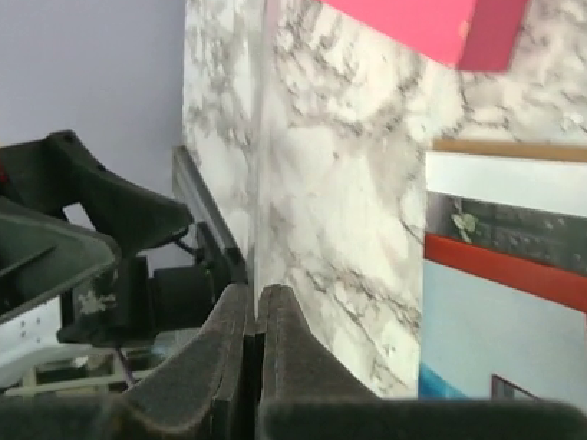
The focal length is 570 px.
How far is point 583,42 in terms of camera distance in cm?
15.0

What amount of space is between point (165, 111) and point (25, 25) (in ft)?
0.638

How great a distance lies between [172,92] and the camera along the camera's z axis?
746mm

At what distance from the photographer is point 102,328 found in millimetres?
486

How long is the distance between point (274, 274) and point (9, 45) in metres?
0.473

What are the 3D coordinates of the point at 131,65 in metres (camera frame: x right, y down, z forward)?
(-0.206, -0.197, 0.712)

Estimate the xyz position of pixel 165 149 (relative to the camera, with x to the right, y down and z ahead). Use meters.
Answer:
(-0.178, -0.098, 0.782)

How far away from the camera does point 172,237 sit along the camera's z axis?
1.196 ft

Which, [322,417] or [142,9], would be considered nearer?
[322,417]

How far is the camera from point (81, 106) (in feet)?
2.352

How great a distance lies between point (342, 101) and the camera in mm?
287

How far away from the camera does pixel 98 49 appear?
691 mm

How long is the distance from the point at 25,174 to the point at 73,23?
15.08 inches

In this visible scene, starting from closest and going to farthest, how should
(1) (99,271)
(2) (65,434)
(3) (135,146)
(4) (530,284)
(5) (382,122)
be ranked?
(2) (65,434)
(4) (530,284)
(5) (382,122)
(1) (99,271)
(3) (135,146)

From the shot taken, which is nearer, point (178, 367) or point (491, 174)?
point (178, 367)

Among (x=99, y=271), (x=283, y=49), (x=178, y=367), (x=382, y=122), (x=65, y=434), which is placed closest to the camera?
(x=65, y=434)

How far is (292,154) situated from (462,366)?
0.195 meters

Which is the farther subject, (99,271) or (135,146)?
(135,146)

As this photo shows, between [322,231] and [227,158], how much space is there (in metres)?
0.216

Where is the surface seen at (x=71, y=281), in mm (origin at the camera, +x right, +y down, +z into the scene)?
(-119, 33, 297)

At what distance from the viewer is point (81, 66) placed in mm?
694

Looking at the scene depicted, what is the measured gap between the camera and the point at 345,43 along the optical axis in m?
0.280

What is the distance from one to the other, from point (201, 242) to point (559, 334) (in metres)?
0.494
